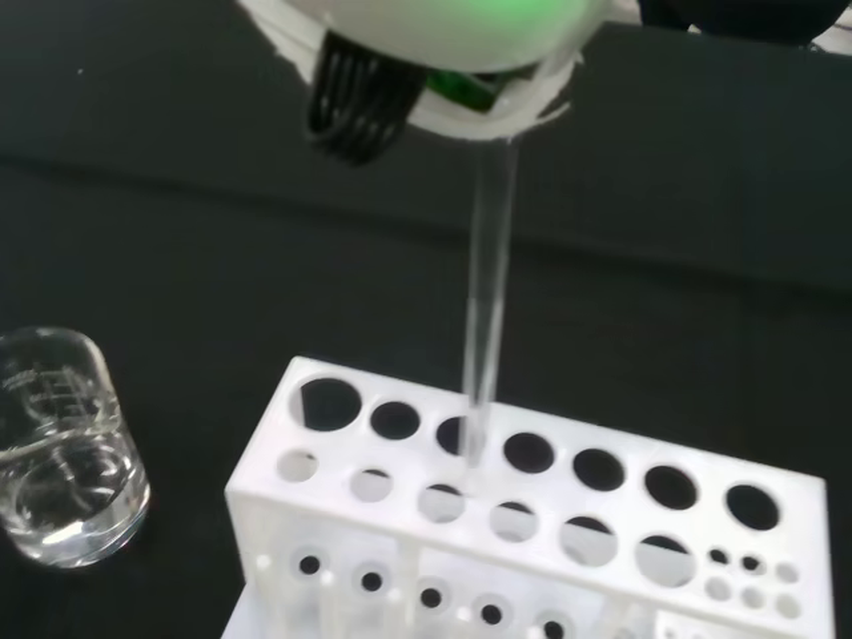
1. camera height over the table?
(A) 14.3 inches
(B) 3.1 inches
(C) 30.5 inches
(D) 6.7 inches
A
